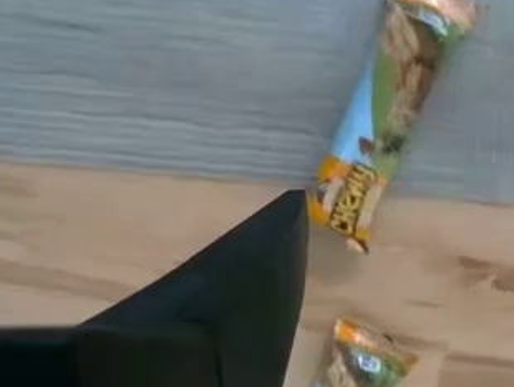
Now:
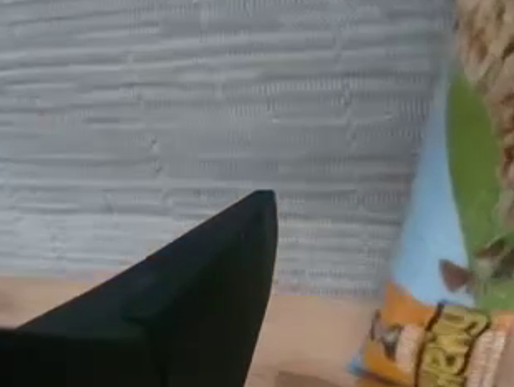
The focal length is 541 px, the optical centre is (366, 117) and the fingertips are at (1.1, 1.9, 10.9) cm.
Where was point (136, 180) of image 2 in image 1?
[182, 98]
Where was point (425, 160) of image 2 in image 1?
[360, 86]
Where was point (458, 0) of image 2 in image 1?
[386, 20]
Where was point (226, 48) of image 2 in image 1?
[260, 28]
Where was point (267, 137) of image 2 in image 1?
[272, 78]
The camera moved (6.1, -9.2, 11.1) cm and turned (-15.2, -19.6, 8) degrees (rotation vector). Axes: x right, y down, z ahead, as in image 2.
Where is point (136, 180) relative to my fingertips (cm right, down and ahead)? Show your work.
Match in image 1: (182, 98)
Lens distortion: small
With the camera's turn undone = (182, 98) rotated by (15.2, 19.6, -8) degrees = (360, -33)
Parallax in x = 360 − 136 = 224 px
Pixels from centre = 360 − 366 = -6 px
Depth = (focal length × move right − pixels from centre × move ahead) / parallax = (541 × 6.1 − (-6) × 11.1) / 224 = (3300.1 − (-66.6)) / 224 = 3366.7 / 224 = 15.0 cm
Right of the camera = (x − centre x) × depth / focal length = (136 − 366) × 15.0 / 541 = -6.4 cm
Down from the camera = (y − centre y) × depth / focal length = (180 − 117) × 15.0 / 541 = 1.7 cm
Offset = (right, down, depth) − fingertips = (-6.4, 1.7, 15.0) − (1.1, 1.9, 10.9) = (-7.5, -0.2, 4.1) cm
Between the fingers? no
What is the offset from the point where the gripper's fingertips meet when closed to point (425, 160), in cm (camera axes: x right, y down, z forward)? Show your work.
Match in image 1: (360, 86)
Lens distortion: small
With the camera's turn undone = (360, 86) rotated by (15.2, 19.6, -8) degrees = (542, -84)
Parallax in y = -84 − 160 = -244 px
Pixels from centre = -84 − 117 = -201 px
Depth = (focal length × move down − pixels from centre × move ahead) / parallax = (541 × (-9.2) − (-201) × 11.1) / (-244) = (-4977.2 − (-2231.1)) / (-244) = -2746.1 / (-244) = 11.3 cm
Right of the camera = (x − centre x) × depth / focal length = (425 − 366) × 11.3 / 541 = 1.2 cm
Down from the camera = (y − centre y) × depth / focal length = (160 − 117) × 11.3 / 541 = 0.9 cm
Offset = (right, down, depth) − fingertips = (1.2, 0.9, 11.3) − (1.1, 1.9, 10.9) = (0.1, -1.0, 0.4) cm
Between the fingers? maybe
